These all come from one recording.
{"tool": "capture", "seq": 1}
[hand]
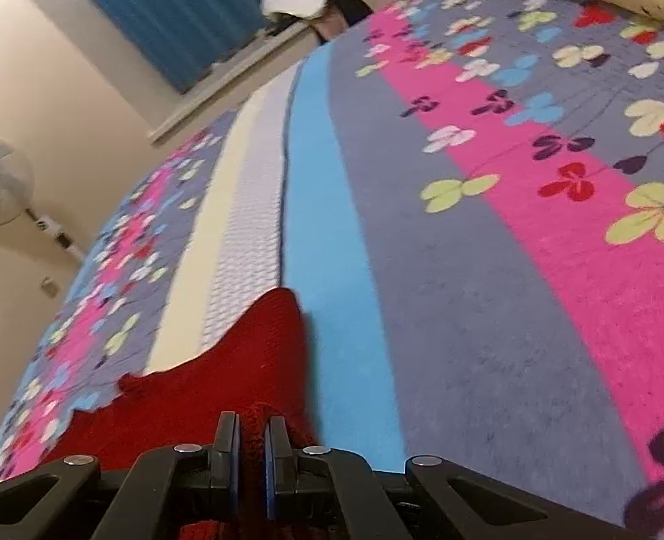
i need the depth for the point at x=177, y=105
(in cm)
~232.8 cm.
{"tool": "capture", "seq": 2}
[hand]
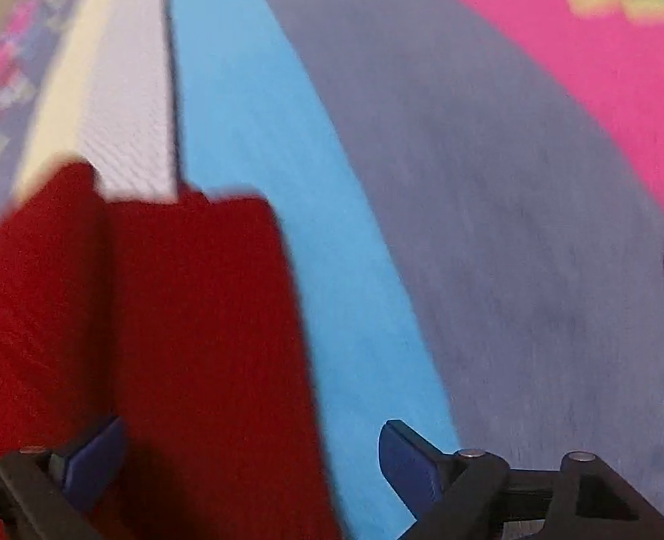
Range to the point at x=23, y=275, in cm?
~18.2 cm.
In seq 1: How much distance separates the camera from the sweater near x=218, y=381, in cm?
~39.2 cm.
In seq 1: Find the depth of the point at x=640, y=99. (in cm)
~40.2 cm.
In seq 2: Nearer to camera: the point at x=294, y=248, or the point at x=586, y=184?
The point at x=586, y=184.
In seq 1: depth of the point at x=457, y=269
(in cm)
~37.9 cm.
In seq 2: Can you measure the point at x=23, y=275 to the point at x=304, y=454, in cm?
~13.7 cm.
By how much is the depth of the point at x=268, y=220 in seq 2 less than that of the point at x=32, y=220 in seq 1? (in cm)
174.4 cm.
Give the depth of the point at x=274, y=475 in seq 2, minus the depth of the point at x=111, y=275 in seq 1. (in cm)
-80.8 cm.
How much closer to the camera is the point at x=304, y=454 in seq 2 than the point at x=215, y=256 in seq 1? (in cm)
51.4 cm.
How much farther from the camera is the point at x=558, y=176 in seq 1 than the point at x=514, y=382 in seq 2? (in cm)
22.7 cm.
